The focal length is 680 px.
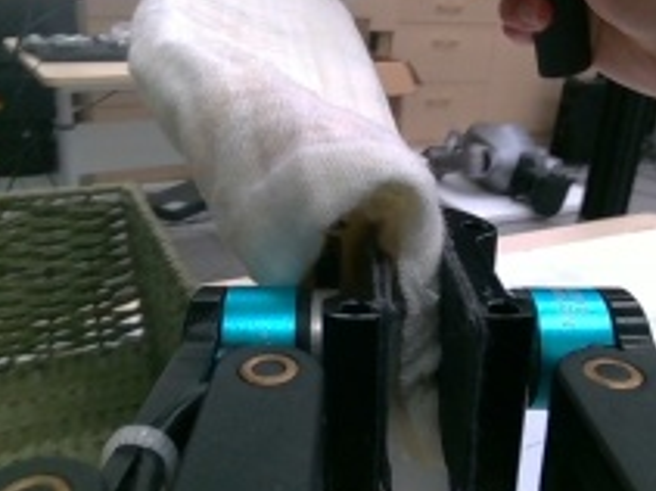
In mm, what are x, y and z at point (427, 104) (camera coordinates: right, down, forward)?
(462, -657, 3117)

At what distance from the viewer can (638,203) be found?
293.1cm

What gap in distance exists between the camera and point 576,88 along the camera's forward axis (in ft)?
10.334

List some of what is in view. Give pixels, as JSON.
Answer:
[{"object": "cloth", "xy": [275, 94]}]

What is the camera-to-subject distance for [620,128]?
157.9 centimetres

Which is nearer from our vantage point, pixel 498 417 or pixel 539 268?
pixel 498 417

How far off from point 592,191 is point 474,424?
5.505 ft

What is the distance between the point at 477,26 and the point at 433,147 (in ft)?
1.981

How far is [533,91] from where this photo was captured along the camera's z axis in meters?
3.378

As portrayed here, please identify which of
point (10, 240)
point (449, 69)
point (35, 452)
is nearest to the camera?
point (35, 452)

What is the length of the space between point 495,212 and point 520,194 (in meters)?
0.164

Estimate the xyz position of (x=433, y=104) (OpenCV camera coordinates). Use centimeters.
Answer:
(49.3, -66.1, 313.5)

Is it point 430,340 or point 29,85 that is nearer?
point 430,340

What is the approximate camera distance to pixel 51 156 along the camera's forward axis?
8.762 feet

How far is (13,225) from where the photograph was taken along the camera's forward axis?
399mm

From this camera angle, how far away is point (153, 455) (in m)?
0.064

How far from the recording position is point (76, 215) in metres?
0.413

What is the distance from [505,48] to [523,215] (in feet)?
3.470
